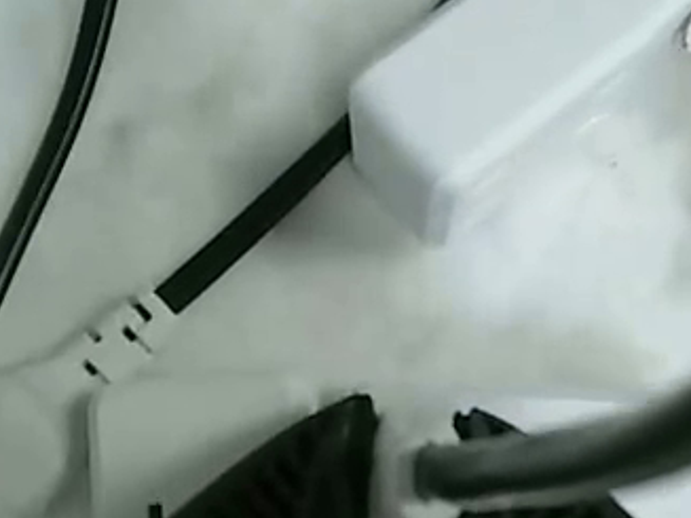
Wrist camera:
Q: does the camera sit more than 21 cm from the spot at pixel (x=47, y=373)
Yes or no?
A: no
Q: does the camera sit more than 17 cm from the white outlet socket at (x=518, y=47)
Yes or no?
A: no
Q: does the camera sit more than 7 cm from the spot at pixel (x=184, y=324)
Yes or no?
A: yes
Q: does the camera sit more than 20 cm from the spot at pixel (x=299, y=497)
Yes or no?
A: no
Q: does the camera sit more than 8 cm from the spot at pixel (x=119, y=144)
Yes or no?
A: yes
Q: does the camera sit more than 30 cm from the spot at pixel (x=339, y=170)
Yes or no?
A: no
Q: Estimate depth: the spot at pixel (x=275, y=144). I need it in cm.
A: about 15.3 cm
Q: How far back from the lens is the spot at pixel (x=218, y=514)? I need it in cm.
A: about 10.8 cm
